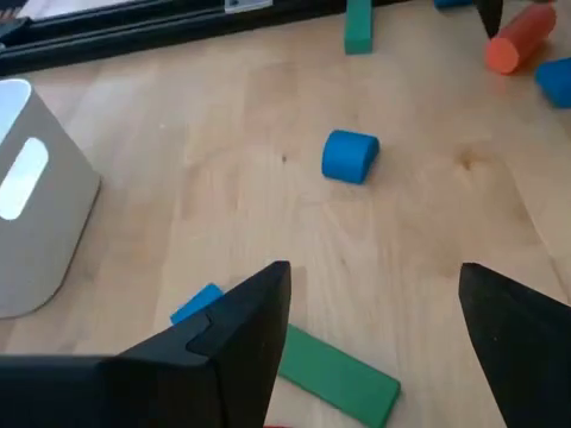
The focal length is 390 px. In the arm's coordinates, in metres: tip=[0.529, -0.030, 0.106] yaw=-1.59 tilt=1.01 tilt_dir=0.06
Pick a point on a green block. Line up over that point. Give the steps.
Green block: at (358, 390)
Going straight down, the gripper lands at: (390, 377)
Error right in the image ≈ -0.016 m
Error up in the image ≈ -0.005 m
Image right, in the arm's axes = (cos(yaw), sin(yaw)) = (cos(-1.59), sin(-1.59)) = (-0.019, -1.000)
Image up, in the arm's axes = (-sin(yaw), cos(yaw)) = (1.000, -0.019)
Move = error right * image right + error up * image up = -0.016 * (-0.019, -1.000) + (-0.005) * (1.000, -0.019) = (-0.005, 0.016) m
Target = tip + move = (0.529, -0.030) + (-0.005, 0.016) = (0.524, -0.014) m
Distance to move = sqrt((-0.005)^2 + 0.016^2) = 0.017 m
Already lined up (within 0.02 m)? 0.017 < 0.02, so yes
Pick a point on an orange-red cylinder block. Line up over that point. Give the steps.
Orange-red cylinder block: at (512, 46)
Going straight down, the gripper lands at: (390, 377)
Error right in the image ≈ 0.111 m
Error up in the image ≈ 0.230 m
Image right, in the arm's axes = (cos(yaw), sin(yaw)) = (cos(-1.59), sin(-1.59)) = (-0.019, -1.000)
Image up, in the arm's axes = (-sin(yaw), cos(yaw)) = (1.000, -0.019)
Move = error right * image right + error up * image up = 0.111 * (-0.019, -1.000) + 0.230 * (1.000, -0.019) = (0.228, -0.115) m
Target = tip + move = (0.529, -0.030) + (0.228, -0.115) = (0.757, -0.145) m
Distance to move = sqrt(0.228^2 + (-0.115)^2) = 0.255 m
Already lined up (within 0.02 m)? 0.255 >= 0.02, so no
